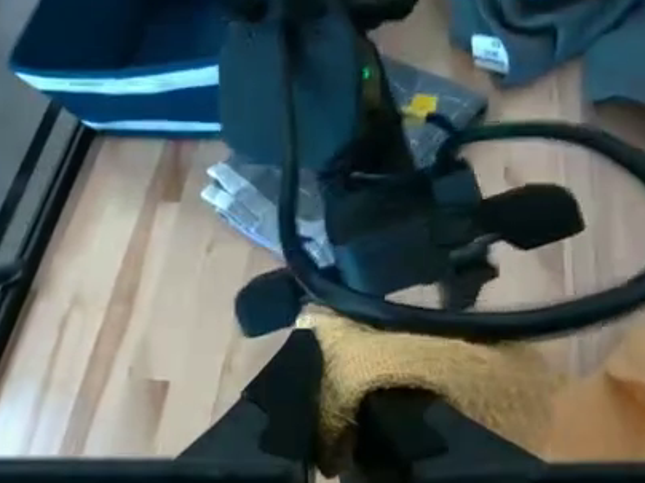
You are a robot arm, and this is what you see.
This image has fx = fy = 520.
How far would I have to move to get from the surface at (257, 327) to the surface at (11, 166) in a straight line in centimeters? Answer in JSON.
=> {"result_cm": 189.2}
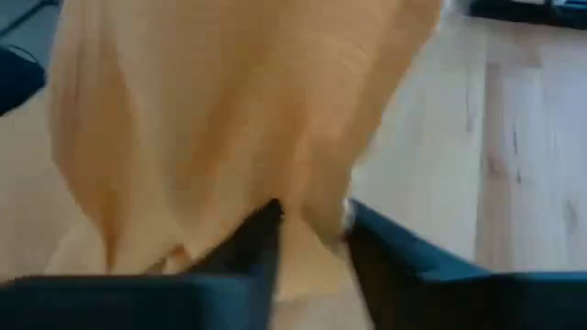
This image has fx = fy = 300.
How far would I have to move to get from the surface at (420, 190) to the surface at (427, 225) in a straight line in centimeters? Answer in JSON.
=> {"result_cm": 2.8}
